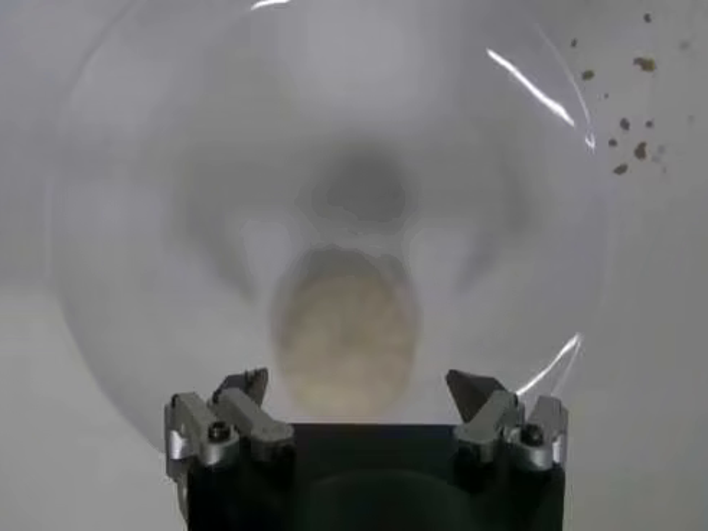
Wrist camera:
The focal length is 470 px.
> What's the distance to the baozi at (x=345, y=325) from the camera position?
0.285 m
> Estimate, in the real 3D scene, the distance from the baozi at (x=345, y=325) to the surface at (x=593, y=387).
0.168 m
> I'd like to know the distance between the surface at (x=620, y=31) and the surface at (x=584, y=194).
0.112 m
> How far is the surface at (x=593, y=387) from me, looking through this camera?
0.309 m
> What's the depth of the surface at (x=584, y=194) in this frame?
0.295 m
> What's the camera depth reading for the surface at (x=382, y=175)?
0.287 m
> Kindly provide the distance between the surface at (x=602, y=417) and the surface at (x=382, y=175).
0.211 m
